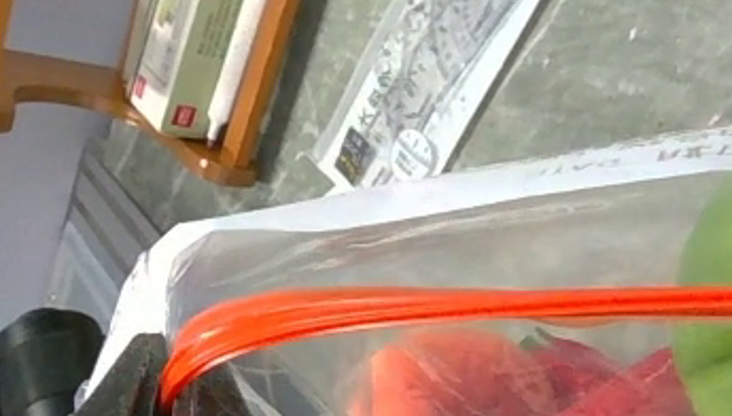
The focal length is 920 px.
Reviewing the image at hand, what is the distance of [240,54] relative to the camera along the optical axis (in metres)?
0.508

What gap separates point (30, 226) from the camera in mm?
735

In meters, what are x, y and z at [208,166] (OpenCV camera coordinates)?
(-0.090, -0.023, 0.512)

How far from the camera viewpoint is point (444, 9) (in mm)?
422

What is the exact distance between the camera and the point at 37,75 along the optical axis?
54.7cm

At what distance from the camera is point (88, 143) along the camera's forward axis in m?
0.732

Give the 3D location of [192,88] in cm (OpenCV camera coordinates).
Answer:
(-10.0, -6.8, 51.5)

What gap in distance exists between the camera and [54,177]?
73.0 centimetres

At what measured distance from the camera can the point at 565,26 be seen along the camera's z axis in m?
0.377

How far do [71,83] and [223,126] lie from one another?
110mm

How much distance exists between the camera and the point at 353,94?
0.466 m

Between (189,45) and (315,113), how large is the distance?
0.080m

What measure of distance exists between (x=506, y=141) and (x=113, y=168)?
390 mm

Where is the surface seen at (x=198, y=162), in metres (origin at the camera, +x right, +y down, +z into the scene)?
(-0.096, -0.026, 0.515)

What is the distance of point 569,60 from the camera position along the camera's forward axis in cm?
37.3

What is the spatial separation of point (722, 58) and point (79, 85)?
373 millimetres
